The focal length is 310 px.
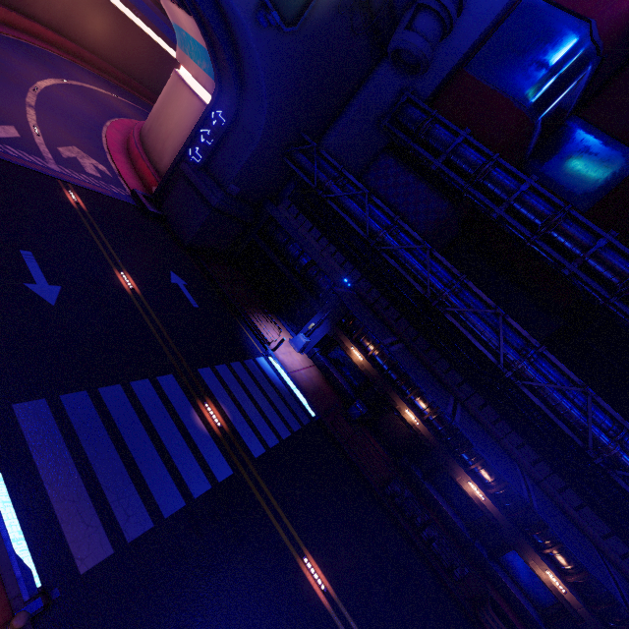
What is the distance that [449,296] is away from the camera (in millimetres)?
16953

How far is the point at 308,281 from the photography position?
74.4 feet

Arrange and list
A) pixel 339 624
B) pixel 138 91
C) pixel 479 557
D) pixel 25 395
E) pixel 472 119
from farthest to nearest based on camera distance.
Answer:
pixel 138 91
pixel 472 119
pixel 479 557
pixel 339 624
pixel 25 395

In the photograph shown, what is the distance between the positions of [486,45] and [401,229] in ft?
48.2

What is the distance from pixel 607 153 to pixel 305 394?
1174 inches

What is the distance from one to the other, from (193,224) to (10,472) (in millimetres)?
17077

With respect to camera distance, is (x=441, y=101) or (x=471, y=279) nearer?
(x=441, y=101)

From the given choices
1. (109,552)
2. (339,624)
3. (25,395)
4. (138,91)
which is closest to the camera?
(109,552)

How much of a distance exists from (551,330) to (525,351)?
12.2 m

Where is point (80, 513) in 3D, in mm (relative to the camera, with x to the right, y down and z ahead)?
(-5628, 4778, 7551)

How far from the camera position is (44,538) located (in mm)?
6840

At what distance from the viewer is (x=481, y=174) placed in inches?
767

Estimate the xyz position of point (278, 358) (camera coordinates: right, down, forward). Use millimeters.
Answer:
(-2183, 2662, 19141)

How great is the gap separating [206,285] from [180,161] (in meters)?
9.66

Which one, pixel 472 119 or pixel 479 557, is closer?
pixel 479 557

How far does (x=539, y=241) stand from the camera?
59.1 feet

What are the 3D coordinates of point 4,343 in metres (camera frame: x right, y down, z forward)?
(-9.04, 0.84, 9.16)

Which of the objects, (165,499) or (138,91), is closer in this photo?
(165,499)

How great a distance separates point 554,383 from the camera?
51.5ft

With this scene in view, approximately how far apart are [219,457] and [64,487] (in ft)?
15.3

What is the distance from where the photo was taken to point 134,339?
12.6m

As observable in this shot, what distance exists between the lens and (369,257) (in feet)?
66.5

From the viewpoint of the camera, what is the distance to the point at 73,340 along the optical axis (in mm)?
10758
